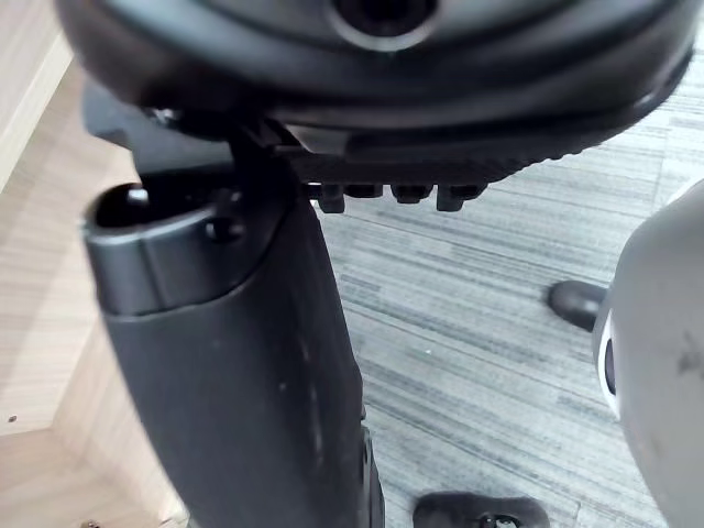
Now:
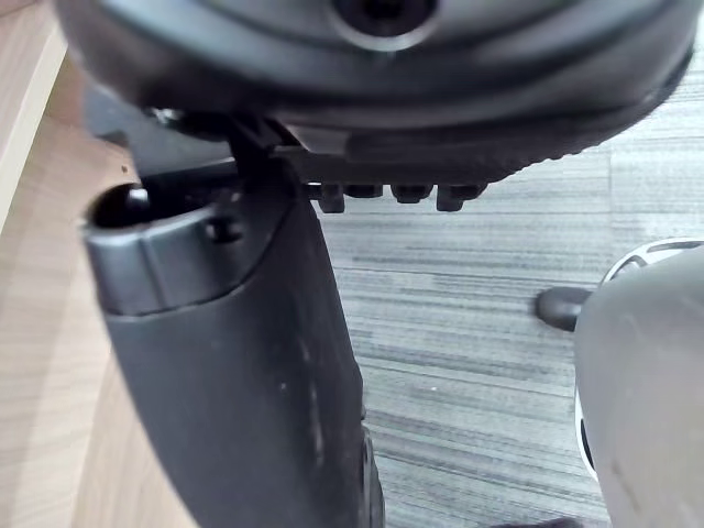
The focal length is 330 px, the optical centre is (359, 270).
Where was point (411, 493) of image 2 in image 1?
[386, 443]
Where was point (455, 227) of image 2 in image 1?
[487, 202]
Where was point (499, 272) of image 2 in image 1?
[521, 254]
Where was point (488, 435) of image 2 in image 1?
[472, 406]
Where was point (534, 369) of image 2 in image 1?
[532, 354]
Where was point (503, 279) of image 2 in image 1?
[522, 262]
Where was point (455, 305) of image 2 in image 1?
[469, 278]
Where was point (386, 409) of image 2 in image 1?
[378, 361]
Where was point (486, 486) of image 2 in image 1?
[458, 452]
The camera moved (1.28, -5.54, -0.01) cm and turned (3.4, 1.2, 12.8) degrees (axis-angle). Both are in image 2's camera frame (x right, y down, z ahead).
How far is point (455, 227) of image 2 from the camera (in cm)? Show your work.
Same point in image 1: (487, 202)
Lens distortion: small
With the camera's turn undone = (487, 202) rotated by (-3.4, -1.2, -12.8) degrees = (462, 197)
Parallax in y = 197 - 227 = -30 px
Pixels from centre = 197 - 270 = -73 px
Depth = (focal length × move down - pixels from centre × move ahead) / parallax = (330 × (-5.54) - (-73) × (-0.01)) / (-30) = (-1828.2 - 0.73) / (-30) = -1828.93 / (-30) = 61.0 cm
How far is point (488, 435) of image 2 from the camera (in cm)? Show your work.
Same point in image 1: (472, 406)
Lens distortion: small
With the camera's turn undone = (472, 406) rotated by (-3.4, -1.2, -12.8) degrees = (497, 400)
Parallax in y = 400 - 435 = -35 px
Pixels from centre = 400 - 270 = 130 px
Depth = (focal length × move down - pixels from centre × move ahead) / parallax = (330 × (-5.54) - 130 × (-0.01)) / (-35) = (-1828.2 - (-1.3)) / (-35) = -1826.9 / (-35) = 52.2 cm
